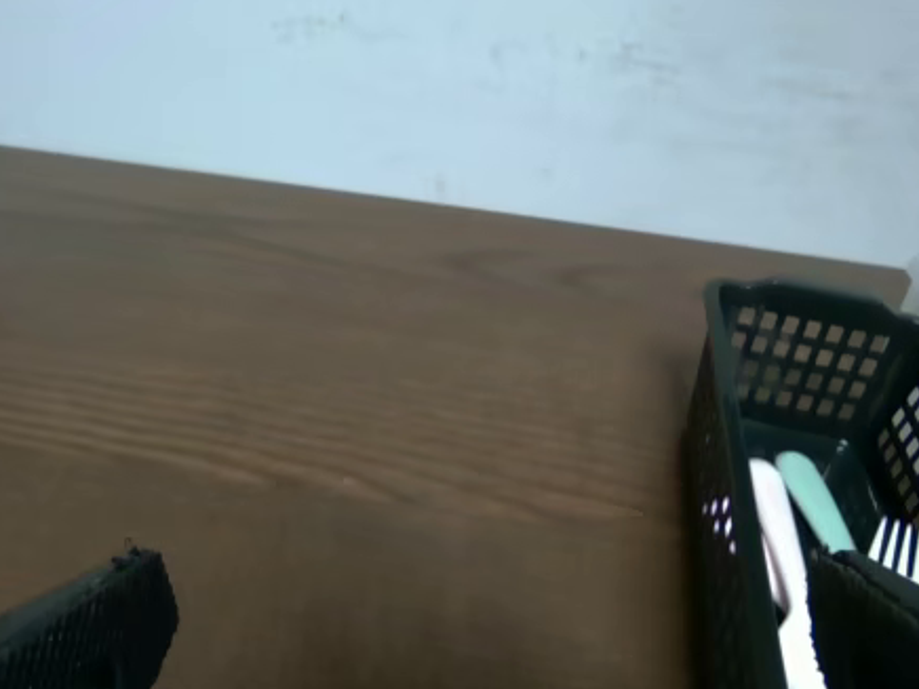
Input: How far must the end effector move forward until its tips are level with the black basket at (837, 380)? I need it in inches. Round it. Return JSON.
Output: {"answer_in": 10}
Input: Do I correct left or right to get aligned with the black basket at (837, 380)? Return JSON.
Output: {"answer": "right"}
